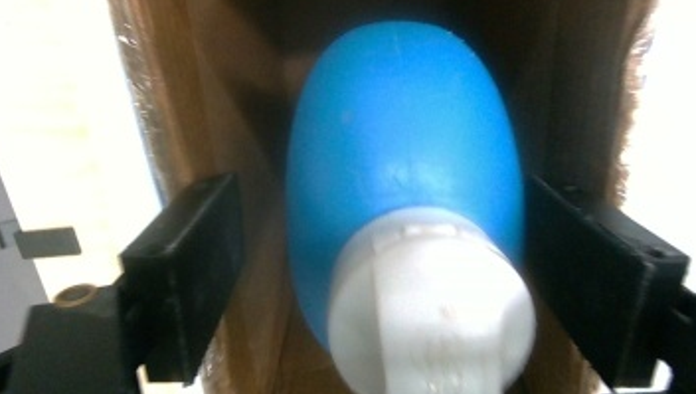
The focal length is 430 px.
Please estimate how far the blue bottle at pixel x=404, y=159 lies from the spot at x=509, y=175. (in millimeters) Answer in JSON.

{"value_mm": 23}

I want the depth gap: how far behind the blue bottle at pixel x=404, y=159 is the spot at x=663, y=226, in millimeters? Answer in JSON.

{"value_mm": 196}

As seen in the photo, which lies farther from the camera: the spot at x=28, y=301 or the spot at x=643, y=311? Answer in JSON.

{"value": "spot at x=28, y=301"}

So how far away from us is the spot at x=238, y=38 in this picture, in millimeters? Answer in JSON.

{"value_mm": 146}

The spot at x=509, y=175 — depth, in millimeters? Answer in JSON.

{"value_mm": 82}

